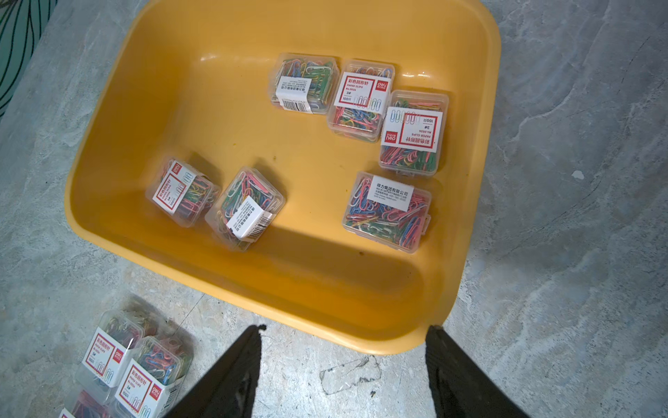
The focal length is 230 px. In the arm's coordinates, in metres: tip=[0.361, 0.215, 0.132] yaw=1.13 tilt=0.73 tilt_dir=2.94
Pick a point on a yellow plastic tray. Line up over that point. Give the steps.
Yellow plastic tray: pixel (184, 103)
Where the gripper would land: (367, 303)
Offset right in the picture ≈ -0.230 m
Offset up in the picture ≈ 0.214 m
Picture right, in the arm's axes = (cos(yaw), sin(yaw)) = (cos(1.13), sin(1.13)) = (0.427, 0.904)
Picture up, in the arm's axes = (-sin(yaw), cos(yaw)) = (-0.904, 0.427)
Move = offset right * picture right + offset up * picture up = -0.230 * (0.427, 0.904) + 0.214 * (-0.904, 0.427) = (-0.292, -0.117) m
Goal = tip + move = (0.361, 0.215) + (-0.292, -0.117) = (0.069, 0.098) m
Distance to move = sqrt((-0.292)^2 + (-0.117)^2) = 0.315 m
Lined up before moving (within 0.02 m)? 0.315 >= 0.02, so no
